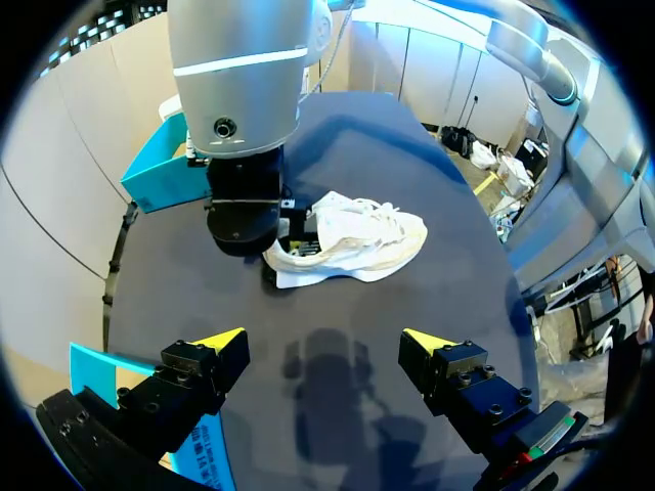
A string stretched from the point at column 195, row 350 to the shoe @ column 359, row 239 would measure 24.4 cm.
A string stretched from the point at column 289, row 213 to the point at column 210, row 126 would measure 15.2 cm.
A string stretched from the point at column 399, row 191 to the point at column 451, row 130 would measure 215.2 cm.
